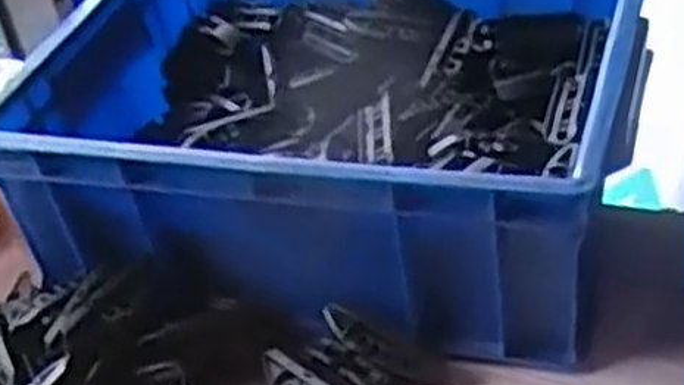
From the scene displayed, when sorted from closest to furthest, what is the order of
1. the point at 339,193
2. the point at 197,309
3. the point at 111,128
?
the point at 339,193 → the point at 197,309 → the point at 111,128

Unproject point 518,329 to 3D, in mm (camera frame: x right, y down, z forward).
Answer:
(93, 72, 558)

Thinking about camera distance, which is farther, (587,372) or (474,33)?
(474,33)

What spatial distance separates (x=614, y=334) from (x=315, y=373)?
16.5 centimetres

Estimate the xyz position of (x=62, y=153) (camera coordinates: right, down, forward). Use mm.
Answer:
(-144, -20, 565)

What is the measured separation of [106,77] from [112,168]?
14.4 cm

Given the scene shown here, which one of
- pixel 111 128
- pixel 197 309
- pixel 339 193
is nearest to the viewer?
pixel 339 193

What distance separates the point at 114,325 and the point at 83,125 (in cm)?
15.1

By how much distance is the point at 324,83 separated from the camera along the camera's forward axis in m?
0.686

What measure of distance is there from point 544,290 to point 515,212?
0.207 feet

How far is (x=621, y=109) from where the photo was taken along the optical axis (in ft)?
1.734

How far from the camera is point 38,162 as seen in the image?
1.876 feet

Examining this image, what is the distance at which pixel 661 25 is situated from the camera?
0.898 m

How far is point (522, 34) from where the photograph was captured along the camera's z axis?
68.5 cm

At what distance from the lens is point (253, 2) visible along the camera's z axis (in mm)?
758

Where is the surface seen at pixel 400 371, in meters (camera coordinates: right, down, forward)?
(0.031, 0.094, 0.561)

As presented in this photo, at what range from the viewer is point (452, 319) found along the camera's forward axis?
56.2cm

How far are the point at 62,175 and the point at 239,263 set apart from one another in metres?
0.103

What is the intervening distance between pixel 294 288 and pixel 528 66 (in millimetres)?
216

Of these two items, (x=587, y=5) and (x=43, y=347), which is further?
(x=587, y=5)

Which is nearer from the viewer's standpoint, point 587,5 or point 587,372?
point 587,372

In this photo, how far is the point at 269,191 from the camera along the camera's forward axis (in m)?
0.542

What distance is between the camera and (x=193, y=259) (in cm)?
57.9
